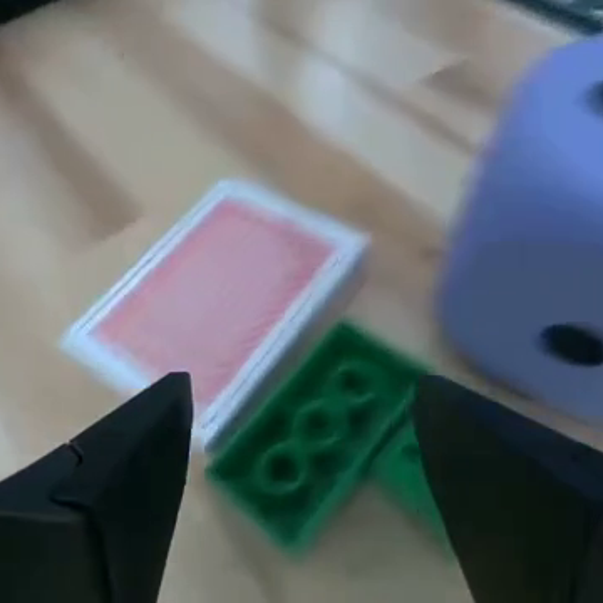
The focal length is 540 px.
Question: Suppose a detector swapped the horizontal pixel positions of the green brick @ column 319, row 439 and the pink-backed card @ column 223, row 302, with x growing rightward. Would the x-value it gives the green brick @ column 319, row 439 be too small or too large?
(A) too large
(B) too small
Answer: B

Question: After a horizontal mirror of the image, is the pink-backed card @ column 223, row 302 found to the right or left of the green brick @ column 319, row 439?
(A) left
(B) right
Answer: B

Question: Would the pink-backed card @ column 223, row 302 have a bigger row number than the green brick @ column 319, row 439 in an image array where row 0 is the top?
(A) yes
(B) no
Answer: B

